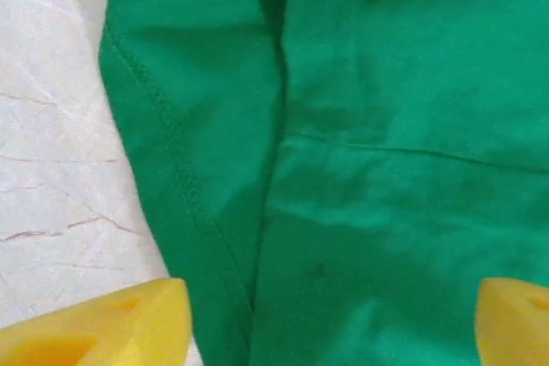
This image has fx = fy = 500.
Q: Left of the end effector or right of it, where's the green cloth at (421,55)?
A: Right
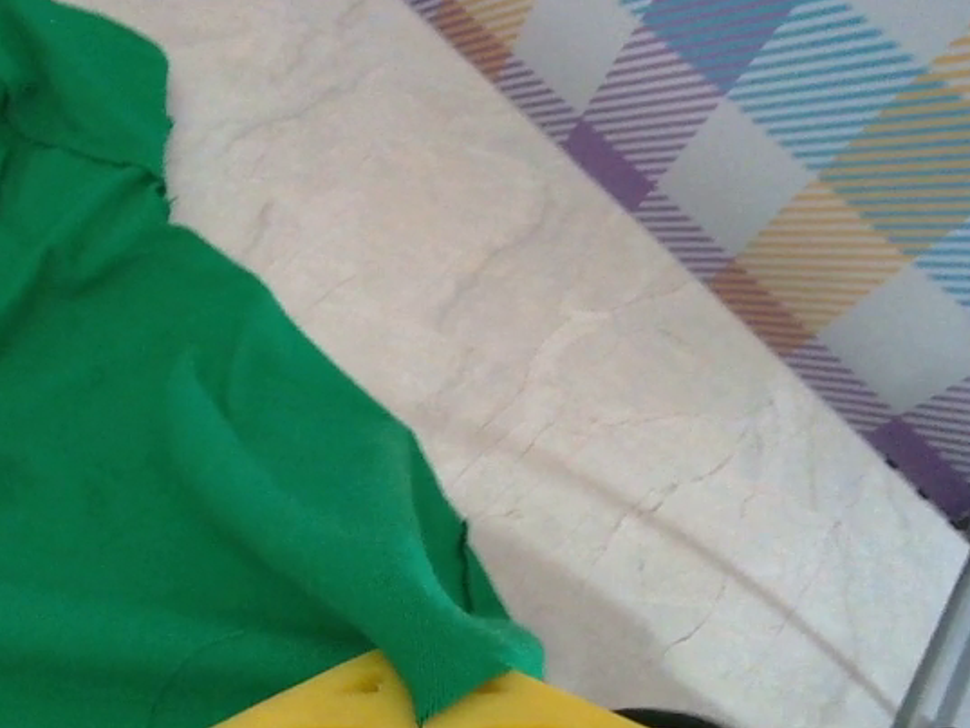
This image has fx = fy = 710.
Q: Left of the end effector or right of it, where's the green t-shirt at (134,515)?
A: Left
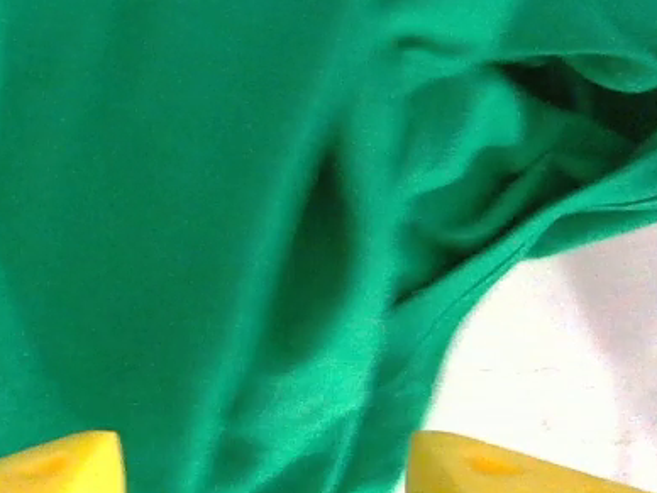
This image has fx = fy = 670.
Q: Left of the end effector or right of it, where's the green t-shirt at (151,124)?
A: Left
